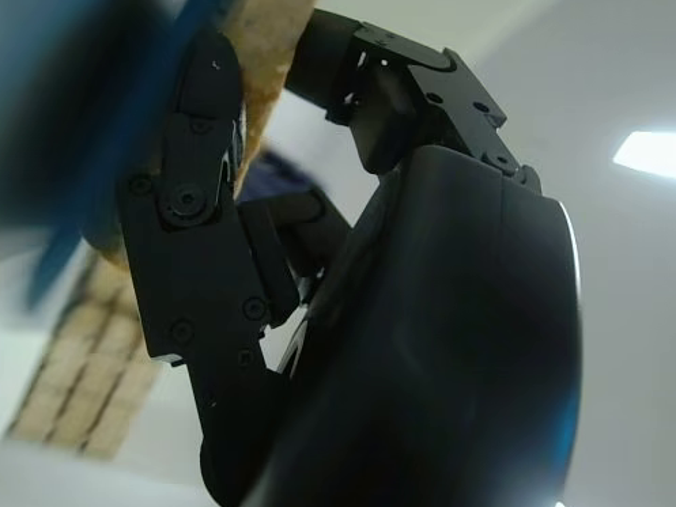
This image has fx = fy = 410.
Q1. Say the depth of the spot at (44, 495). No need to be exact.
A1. 287 centimeters

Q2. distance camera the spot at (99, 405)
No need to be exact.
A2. 290 centimeters

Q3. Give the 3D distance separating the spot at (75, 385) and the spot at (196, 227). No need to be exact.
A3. 341 centimeters

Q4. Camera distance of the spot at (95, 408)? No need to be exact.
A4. 289 centimeters

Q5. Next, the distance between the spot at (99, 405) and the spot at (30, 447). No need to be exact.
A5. 73 centimeters

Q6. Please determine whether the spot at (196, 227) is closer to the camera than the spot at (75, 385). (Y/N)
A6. Y

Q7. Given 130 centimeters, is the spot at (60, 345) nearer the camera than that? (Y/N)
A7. N

